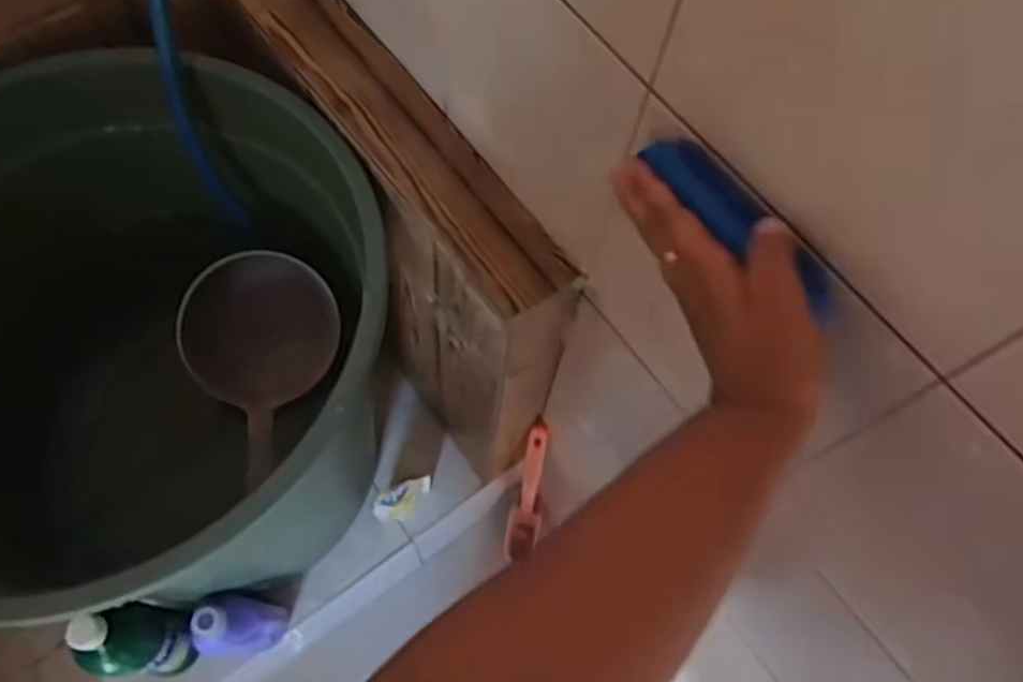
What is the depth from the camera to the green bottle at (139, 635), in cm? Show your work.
Opposite edges: (64, 642), (192, 639)
Physical size across the view ≈ 14.0 cm
Size in pixels = sqrt((192 - 64)^2 + (642 - 639)^2) = 128 px
Focal length ≈ 770 px
Depth = focal length * physical size / size in pixels = 770 * 14.0 / 128 = 84.2 cm
